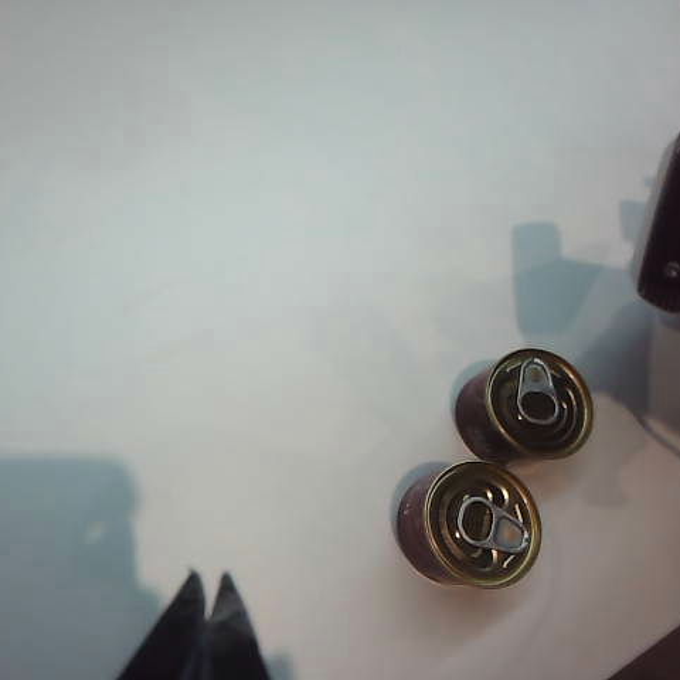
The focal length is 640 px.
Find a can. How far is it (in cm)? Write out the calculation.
Position in the image: (468, 527)
Edge pixels: (397, 524), (540, 524)
Size in pixels = 540 - 397 = 143 px
True size ≈ 6.2 cm
Depth = focal length × true size / size in pixels = 640 × 6.2 / 143 = 27.7 cm
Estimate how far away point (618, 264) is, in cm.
38.5
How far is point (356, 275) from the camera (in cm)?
35.3
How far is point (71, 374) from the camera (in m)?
0.31
